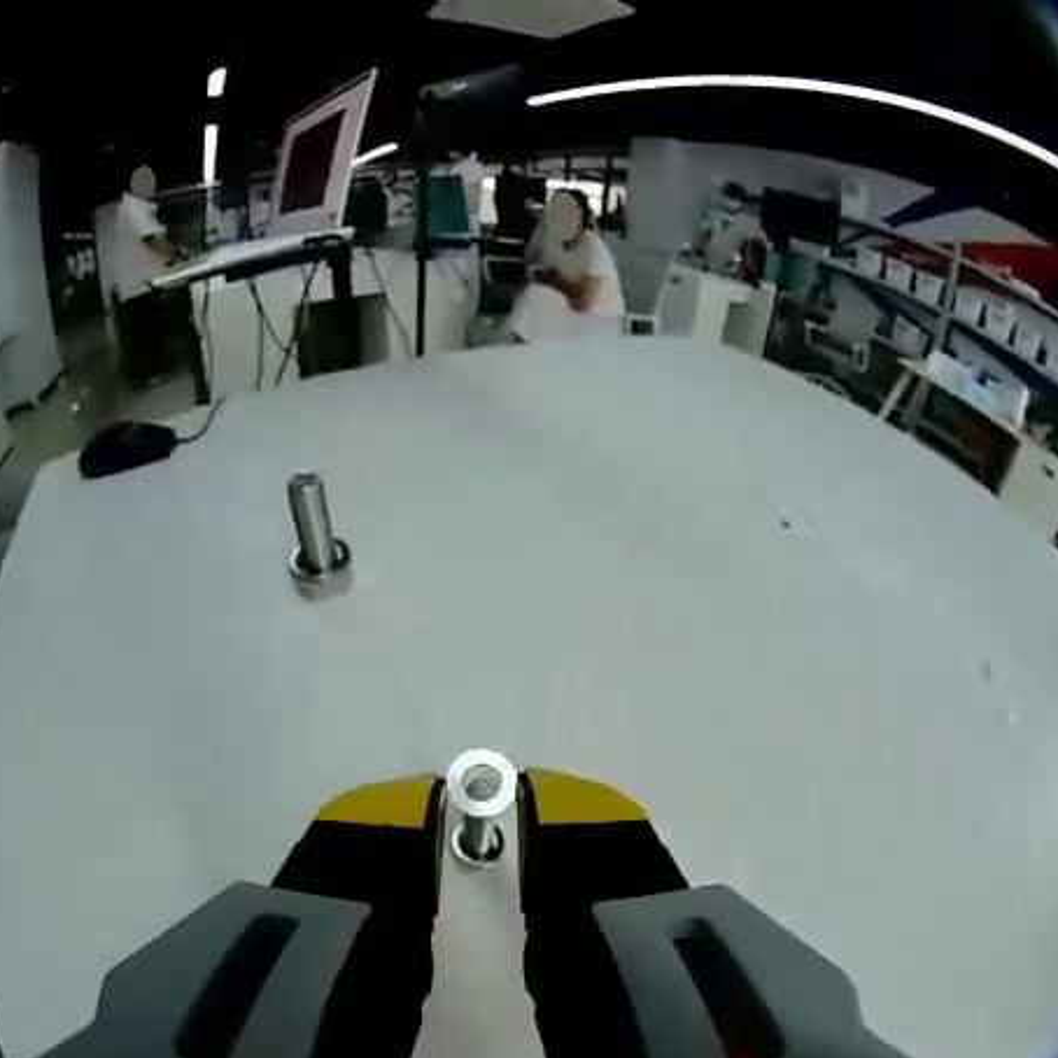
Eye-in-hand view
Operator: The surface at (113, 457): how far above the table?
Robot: Approx. 0.016m.
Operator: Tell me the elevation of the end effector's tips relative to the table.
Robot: Approx. 0.064m.
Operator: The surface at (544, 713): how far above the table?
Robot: Approx. 0.000m.
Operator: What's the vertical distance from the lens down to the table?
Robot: Approx. 0.188m.
